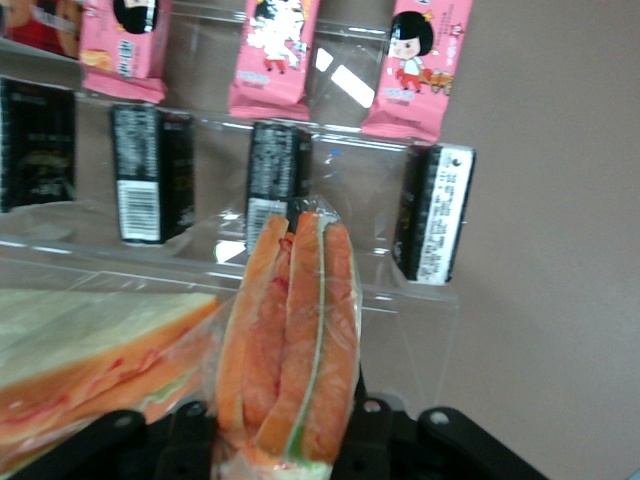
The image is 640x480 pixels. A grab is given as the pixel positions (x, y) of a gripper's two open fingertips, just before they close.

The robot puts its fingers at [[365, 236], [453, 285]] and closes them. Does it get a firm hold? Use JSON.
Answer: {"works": true}

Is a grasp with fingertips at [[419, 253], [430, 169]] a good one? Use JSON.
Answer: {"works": false, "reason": "too_narrow"}

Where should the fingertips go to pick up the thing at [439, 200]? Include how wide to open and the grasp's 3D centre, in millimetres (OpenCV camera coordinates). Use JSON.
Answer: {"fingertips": [[382, 206], [466, 218]], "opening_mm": 51, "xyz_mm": [60, -17, 231]}

